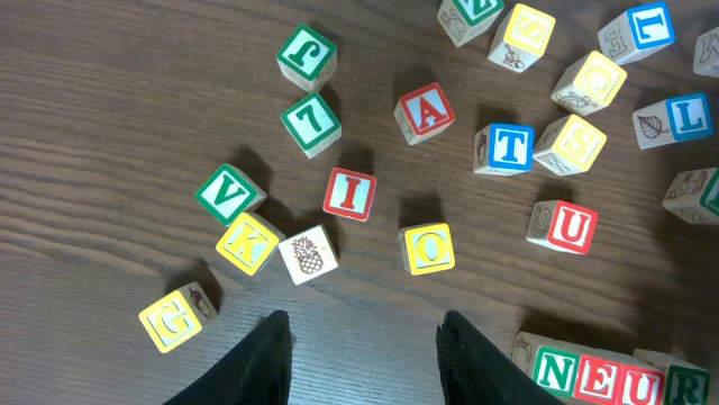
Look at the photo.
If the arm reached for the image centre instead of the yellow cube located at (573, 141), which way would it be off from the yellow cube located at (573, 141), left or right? left
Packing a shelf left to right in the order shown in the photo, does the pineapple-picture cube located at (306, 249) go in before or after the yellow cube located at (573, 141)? before
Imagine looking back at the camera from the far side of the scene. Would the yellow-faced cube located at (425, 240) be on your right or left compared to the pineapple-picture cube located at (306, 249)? left
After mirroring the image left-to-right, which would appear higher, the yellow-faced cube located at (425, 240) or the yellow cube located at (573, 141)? the yellow cube
